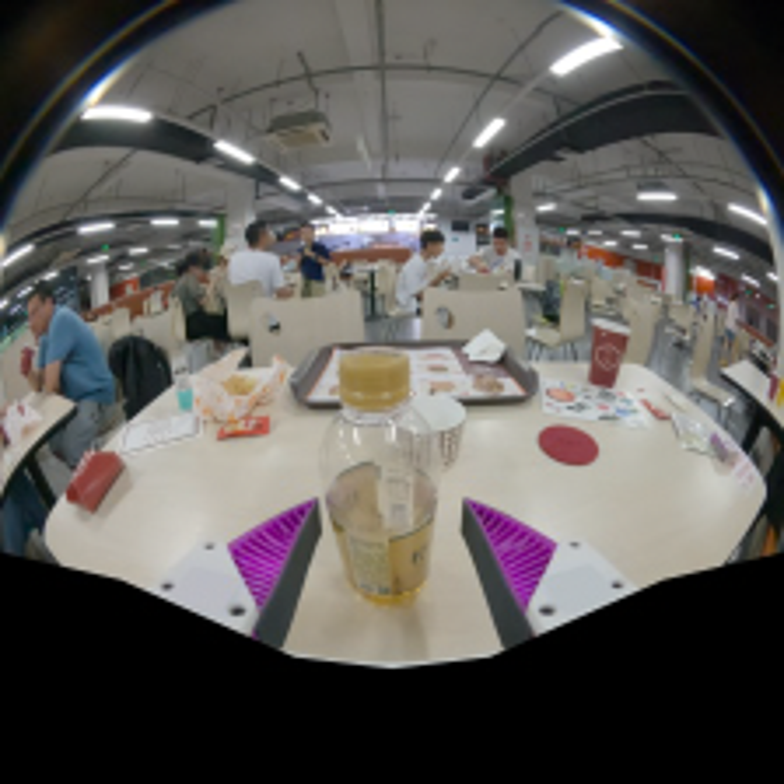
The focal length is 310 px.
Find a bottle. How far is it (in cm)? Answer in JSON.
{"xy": [379, 460], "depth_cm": 12.2}
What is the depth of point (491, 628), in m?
0.156
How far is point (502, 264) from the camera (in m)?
2.488
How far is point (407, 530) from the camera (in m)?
0.134
